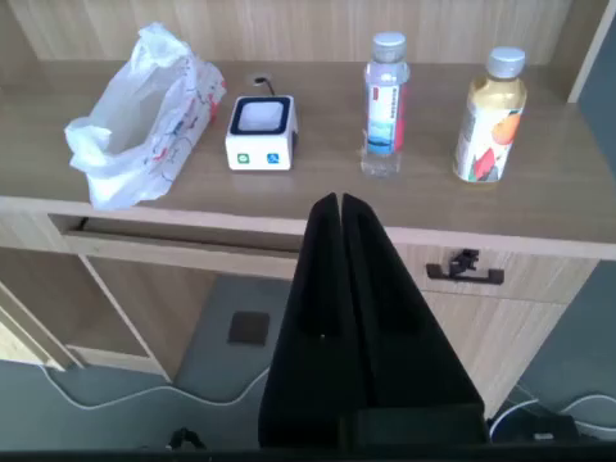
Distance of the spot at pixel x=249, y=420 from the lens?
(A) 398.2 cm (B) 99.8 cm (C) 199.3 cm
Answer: (B) 99.8 cm
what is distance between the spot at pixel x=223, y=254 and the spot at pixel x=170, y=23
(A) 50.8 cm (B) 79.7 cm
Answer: (A) 50.8 cm
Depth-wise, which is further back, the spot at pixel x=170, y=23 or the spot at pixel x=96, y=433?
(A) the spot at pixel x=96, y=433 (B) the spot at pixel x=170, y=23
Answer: (A) the spot at pixel x=96, y=433
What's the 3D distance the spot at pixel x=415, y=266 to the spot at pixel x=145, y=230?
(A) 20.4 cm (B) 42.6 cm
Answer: (B) 42.6 cm
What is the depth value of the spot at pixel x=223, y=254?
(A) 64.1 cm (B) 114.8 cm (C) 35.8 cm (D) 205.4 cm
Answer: (A) 64.1 cm
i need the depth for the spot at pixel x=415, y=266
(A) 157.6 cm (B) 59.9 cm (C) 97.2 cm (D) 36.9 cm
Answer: (B) 59.9 cm
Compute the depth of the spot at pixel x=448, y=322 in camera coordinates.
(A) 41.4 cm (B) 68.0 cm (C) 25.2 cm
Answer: (B) 68.0 cm
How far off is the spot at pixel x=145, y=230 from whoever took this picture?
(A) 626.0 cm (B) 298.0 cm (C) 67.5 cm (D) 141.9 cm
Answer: (C) 67.5 cm
